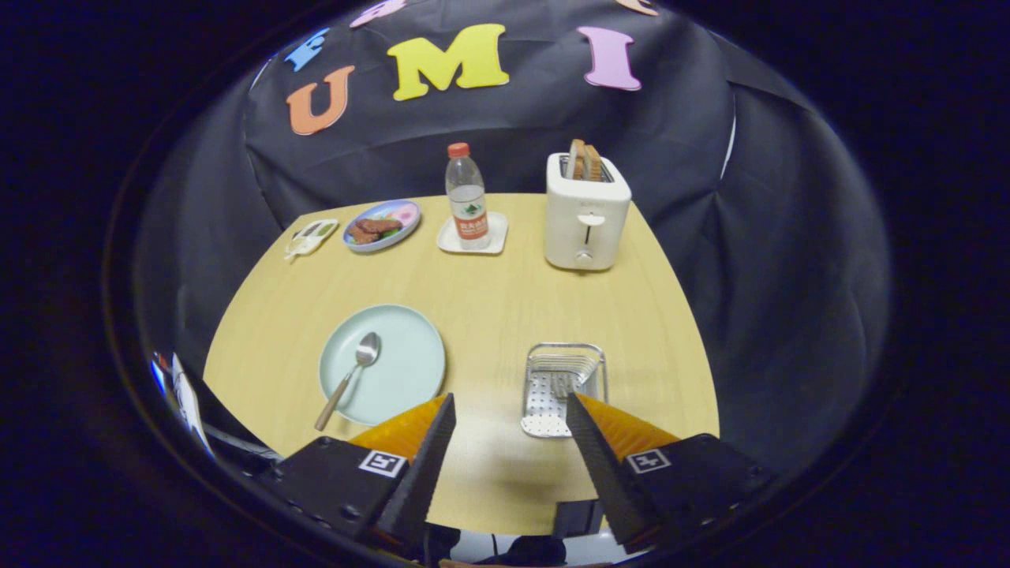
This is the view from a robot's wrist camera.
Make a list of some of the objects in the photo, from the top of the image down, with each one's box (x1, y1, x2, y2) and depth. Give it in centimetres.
- bread slice: [564, 139, 585, 180], 35.9 cm
- plastic water bottle: [446, 143, 490, 250], 37.1 cm
- bread slice: [582, 144, 602, 181], 33.8 cm
- white toaster: [545, 153, 631, 271], 32.9 cm
- small white dish: [436, 211, 508, 255], 51.3 cm
- small white dish: [285, 219, 339, 260], 54.6 cm
- light green plate: [320, 305, 445, 425], 31.3 cm
- spoon with wooden handle: [315, 332, 380, 432], 32.5 cm
- metal wire basket: [520, 342, 608, 438], 29.9 cm

